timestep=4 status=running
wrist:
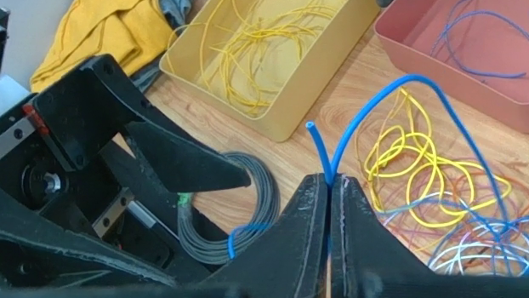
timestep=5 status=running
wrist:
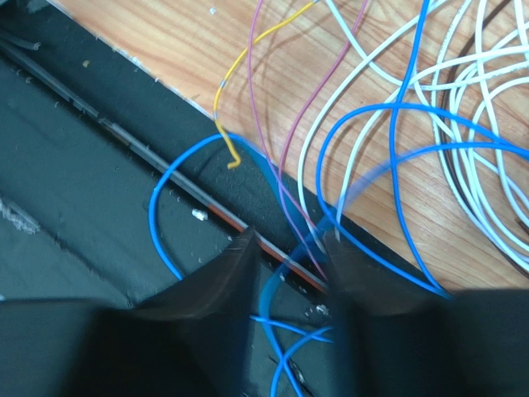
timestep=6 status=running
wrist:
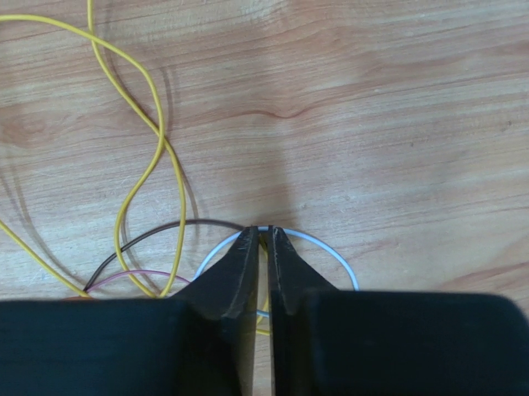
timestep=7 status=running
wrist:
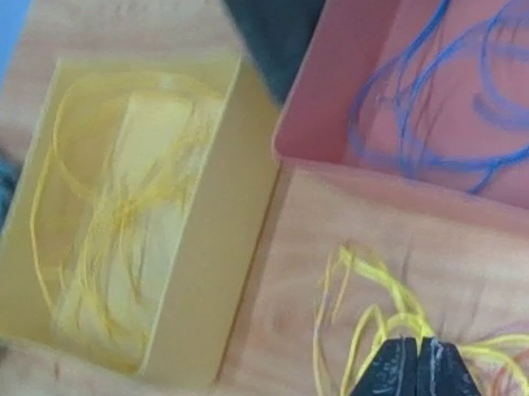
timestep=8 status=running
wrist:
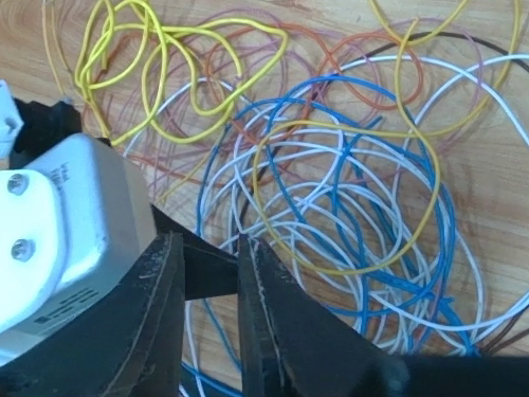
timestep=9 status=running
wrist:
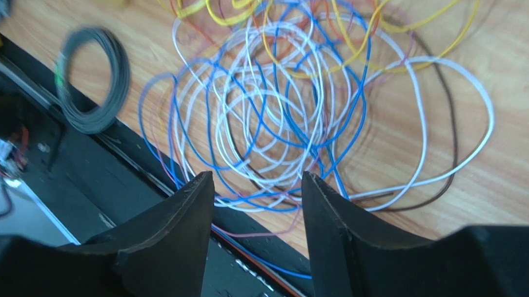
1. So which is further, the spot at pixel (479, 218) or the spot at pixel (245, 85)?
spot at pixel (245, 85)
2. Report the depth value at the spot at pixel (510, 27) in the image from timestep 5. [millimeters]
117
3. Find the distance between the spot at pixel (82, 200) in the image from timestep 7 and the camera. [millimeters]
641
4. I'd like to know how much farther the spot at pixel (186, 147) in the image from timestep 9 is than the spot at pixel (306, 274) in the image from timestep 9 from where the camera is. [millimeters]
49
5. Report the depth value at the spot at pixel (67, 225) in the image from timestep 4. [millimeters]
327
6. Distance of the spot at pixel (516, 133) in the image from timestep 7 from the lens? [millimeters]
429
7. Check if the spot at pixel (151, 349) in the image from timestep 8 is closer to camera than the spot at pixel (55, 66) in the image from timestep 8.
Yes
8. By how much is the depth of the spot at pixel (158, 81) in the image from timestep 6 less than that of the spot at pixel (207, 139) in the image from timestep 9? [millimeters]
148
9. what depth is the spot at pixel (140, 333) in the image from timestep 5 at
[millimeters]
47
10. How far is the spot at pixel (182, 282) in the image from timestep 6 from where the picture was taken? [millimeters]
155
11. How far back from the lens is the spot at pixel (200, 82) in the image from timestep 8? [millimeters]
373
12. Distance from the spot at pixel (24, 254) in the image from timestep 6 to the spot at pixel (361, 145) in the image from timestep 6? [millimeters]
153
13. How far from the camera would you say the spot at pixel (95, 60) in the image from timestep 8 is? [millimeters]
380
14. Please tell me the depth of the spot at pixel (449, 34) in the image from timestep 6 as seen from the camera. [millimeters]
142
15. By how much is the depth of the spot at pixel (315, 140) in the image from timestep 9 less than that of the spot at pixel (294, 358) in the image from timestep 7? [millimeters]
238
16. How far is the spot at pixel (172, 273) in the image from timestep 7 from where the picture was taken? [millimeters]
483
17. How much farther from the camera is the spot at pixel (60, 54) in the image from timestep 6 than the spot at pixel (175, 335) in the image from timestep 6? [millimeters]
110
